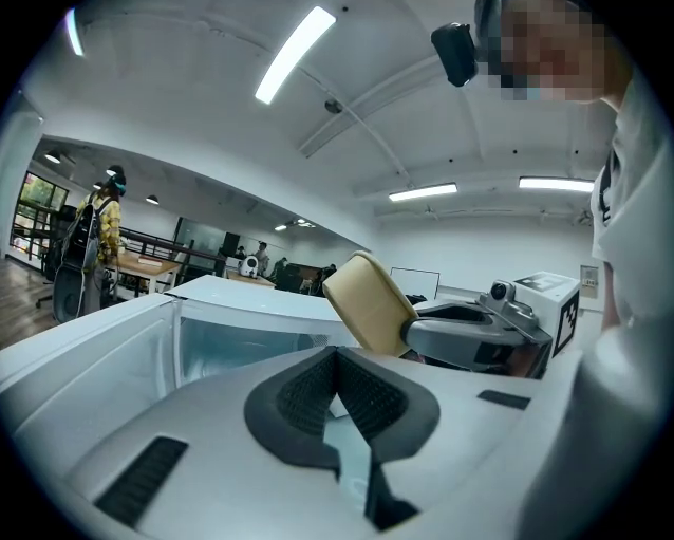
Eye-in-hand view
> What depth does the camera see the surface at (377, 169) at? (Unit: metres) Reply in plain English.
The camera is separated from the surface at (377, 169) by 2.89 m.
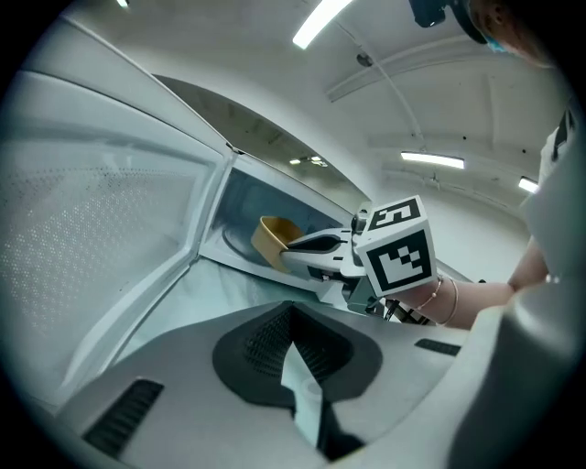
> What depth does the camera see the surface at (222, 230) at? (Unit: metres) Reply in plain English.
The camera is separated from the surface at (222, 230) by 0.37 m.
